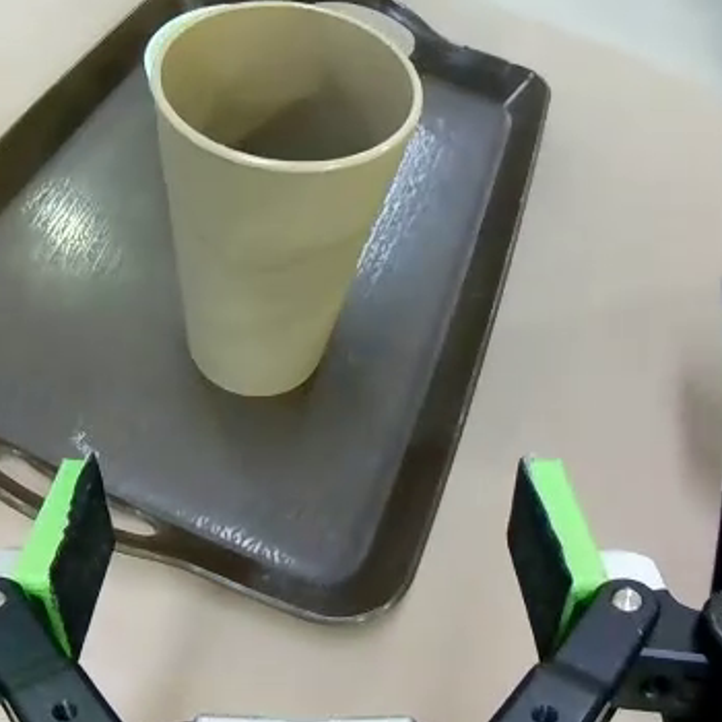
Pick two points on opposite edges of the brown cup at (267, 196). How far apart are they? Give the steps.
True size ≈ 7.6 cm
Endpoints: (171, 212), (395, 177)
Apparent size = sqrt((395 - 171)^2 + (212 - 177)^2) = 227 px
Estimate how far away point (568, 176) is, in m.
0.47
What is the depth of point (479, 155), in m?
0.47
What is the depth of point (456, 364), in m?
0.35
